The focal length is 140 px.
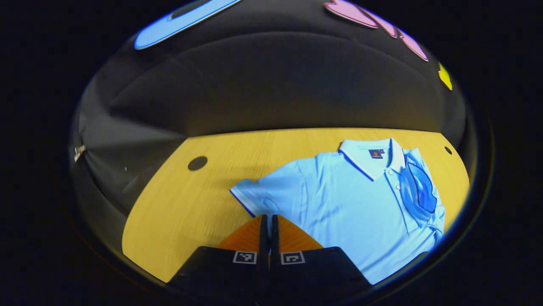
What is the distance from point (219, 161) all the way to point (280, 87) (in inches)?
8.37

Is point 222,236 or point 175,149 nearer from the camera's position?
point 222,236

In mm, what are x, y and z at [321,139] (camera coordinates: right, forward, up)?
(109, 303, 43)

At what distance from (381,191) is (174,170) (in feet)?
1.407

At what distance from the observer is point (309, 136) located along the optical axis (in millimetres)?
319

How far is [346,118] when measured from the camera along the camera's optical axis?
29.8 centimetres

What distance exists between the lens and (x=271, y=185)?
20.9cm

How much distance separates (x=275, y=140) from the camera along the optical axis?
32.0cm

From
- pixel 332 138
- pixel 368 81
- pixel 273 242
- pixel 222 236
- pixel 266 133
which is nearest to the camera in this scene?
pixel 273 242

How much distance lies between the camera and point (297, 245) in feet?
0.253

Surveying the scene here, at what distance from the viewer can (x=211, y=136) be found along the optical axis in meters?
0.379

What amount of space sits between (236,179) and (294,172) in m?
0.101

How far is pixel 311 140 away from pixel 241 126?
0.595 ft

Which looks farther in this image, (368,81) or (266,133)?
(266,133)

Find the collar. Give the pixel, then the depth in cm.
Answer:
(369, 155), 23.5 cm

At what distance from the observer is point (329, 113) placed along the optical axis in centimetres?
29.0

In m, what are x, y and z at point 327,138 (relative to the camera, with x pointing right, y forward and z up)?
(0.126, 0.305, 0.048)

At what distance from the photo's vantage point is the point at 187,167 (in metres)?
0.272
